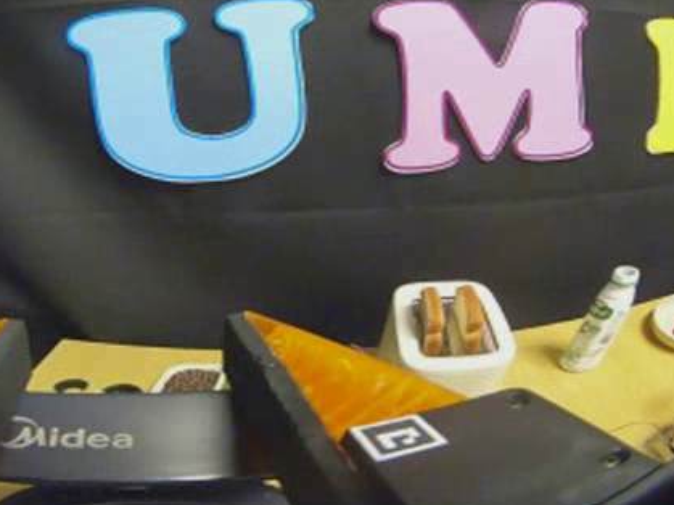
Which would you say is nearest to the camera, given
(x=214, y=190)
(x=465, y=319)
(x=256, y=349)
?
(x=256, y=349)

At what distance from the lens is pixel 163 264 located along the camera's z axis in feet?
2.414

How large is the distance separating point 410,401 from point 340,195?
63.4 cm

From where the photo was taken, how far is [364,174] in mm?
732

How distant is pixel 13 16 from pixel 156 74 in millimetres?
237

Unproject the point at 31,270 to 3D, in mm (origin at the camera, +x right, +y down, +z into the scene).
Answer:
(-463, 50, 695)

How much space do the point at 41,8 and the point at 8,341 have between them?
0.657 m

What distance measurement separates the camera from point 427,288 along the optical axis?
0.603 m

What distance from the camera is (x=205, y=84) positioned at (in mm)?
635

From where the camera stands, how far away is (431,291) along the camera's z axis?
1.948 feet

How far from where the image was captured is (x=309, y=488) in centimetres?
9.3

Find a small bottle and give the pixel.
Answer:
[602, 319]

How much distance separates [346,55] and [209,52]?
18.9 centimetres

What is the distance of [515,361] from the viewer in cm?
73.8

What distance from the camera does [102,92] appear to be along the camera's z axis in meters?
0.608

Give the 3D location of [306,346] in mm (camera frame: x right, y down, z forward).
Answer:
(-7, 31, 148)

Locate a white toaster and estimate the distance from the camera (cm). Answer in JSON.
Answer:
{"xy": [449, 338], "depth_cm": 57.5}

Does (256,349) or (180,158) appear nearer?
(256,349)

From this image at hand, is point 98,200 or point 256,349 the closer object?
point 256,349
